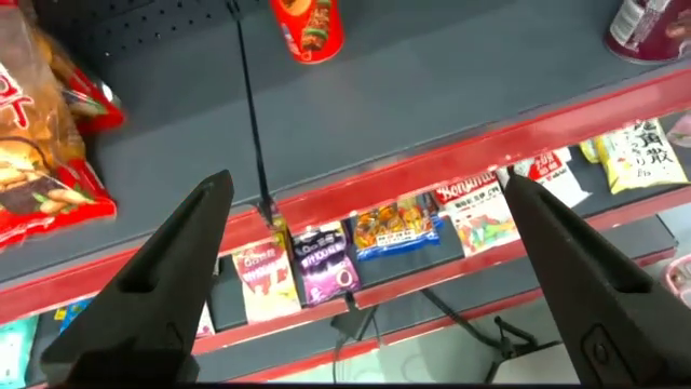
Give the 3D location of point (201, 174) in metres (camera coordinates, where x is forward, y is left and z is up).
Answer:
(0.349, 0.143, 0.027)

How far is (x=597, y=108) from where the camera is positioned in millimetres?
309

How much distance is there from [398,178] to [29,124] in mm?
351

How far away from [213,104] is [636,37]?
16.08 inches

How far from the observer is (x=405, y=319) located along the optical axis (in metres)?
1.004

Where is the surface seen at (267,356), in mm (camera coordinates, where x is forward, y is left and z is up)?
(1024, 228, -451)

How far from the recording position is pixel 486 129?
0.310 m

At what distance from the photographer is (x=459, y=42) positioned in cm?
36.0

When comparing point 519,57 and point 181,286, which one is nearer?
point 181,286

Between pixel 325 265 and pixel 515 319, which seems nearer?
pixel 325 265

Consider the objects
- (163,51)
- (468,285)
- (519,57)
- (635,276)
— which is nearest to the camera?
(635,276)

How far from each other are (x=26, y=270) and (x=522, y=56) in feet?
1.716

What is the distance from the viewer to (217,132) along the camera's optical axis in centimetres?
37.2

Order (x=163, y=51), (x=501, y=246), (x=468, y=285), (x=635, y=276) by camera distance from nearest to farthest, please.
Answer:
(x=635, y=276) < (x=163, y=51) < (x=501, y=246) < (x=468, y=285)

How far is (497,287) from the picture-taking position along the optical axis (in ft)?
3.266

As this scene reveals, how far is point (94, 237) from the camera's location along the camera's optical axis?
34.2 cm

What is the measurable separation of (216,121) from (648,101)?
41.5 cm

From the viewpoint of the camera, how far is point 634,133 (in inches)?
26.92

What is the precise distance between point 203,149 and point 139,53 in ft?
0.731

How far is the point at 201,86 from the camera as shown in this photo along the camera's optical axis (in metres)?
0.412

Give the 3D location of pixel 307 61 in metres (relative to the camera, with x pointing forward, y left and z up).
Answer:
(0.389, 0.042, 0.156)

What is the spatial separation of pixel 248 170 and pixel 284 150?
0.039m

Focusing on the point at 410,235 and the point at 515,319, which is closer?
the point at 410,235
